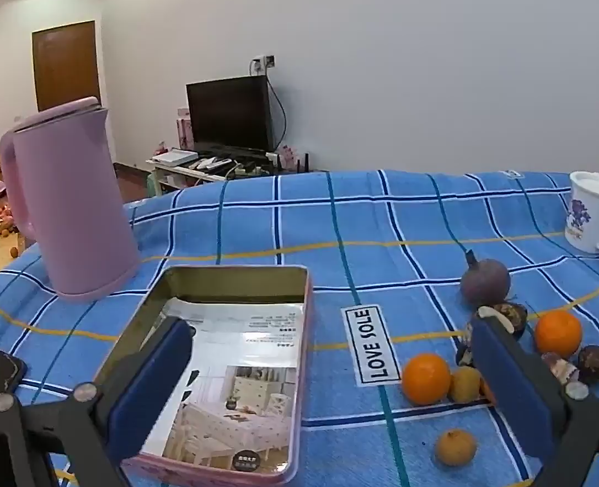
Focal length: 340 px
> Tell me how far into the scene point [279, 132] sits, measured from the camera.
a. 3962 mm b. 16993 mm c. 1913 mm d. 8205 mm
c.
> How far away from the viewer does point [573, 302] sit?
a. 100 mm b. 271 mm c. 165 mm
b.
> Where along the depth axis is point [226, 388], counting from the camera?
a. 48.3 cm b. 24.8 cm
b.
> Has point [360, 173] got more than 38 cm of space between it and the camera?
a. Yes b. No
a.
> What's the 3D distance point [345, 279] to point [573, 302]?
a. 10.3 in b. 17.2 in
a.
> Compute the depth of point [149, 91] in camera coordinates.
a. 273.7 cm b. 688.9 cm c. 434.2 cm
a.
